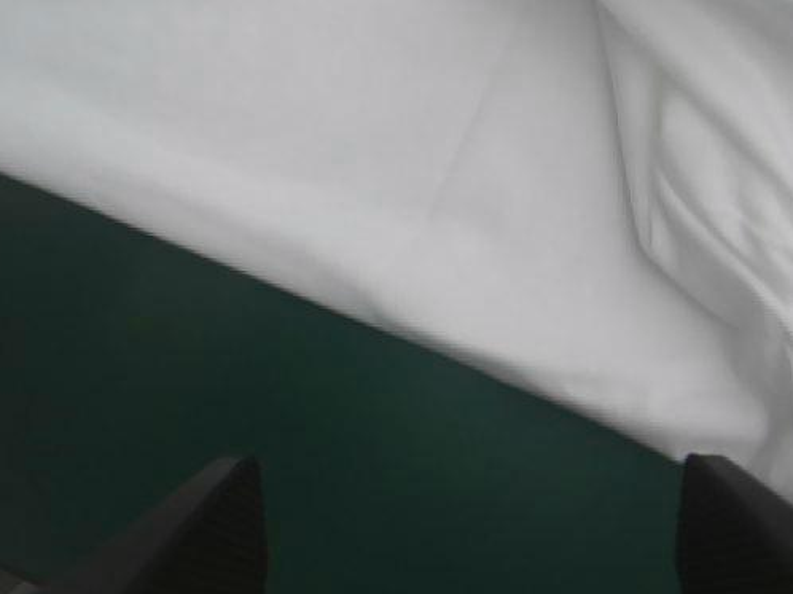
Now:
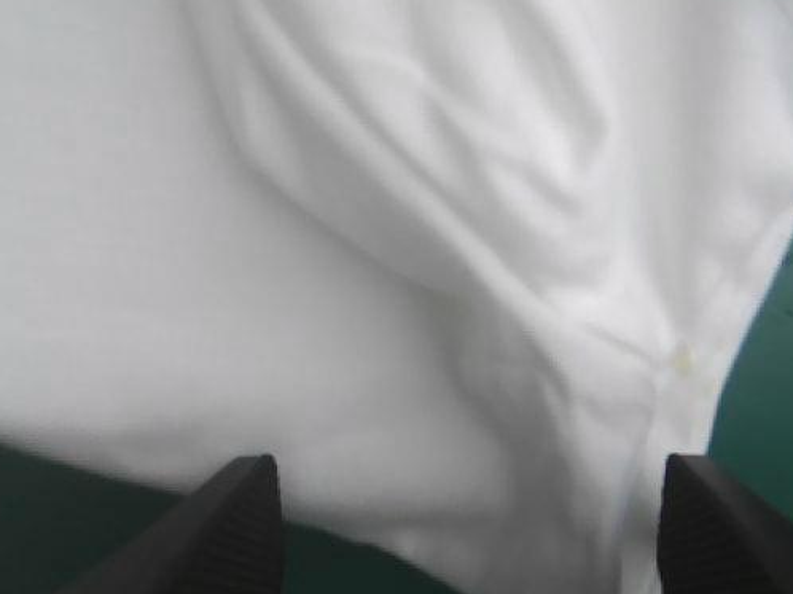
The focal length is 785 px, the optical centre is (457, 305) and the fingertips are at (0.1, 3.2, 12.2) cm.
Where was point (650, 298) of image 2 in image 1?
out of view
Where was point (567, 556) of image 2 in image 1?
out of view
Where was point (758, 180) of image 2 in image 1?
out of view
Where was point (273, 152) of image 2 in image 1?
[663, 249]
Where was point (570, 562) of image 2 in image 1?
out of view
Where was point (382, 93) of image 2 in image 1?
[722, 223]
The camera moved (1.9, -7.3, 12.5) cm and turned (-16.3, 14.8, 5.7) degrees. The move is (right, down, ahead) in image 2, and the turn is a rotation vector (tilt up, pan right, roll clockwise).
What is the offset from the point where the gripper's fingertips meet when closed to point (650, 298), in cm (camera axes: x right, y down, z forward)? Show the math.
In image 1: out of view, so can't triangulate
Depth: about 13.1 cm
Right of the camera = (x - centre x) * depth / focal length = (650 - 457) * 13.1 / 785 = 3.2 cm
Down from the camera = (y - centre y) * depth / focal length = (298 - 305) * 13.1 / 785 = -0.1 cm
From the fingertips = (right, down, depth) - fingertips = (3.2, -0.1, 13.1) - (0.1, 3.2, 12.2) = (3.1, -3.3, 0.9) cm
If I closed now, would that point be between the fingertips? no
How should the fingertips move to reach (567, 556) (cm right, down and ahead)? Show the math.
In image 1: out of view, so can't triangulate
Depth: about 13.6 cm
Right of the camera = (x - centre x) * depth / focal length = (567 - 457) * 13.6 / 785 = 1.9 cm
Down from the camera = (y - centre y) * depth / focal length = (556 - 305) * 13.6 / 785 = 4.3 cm
From the fingertips = (right, down, depth) - fingertips = (1.9, 4.3, 13.6) - (0.1, 3.2, 12.2) = (1.8, 1.1, 1.4) cm
If I closed now, would that point be between the fingertips? maybe
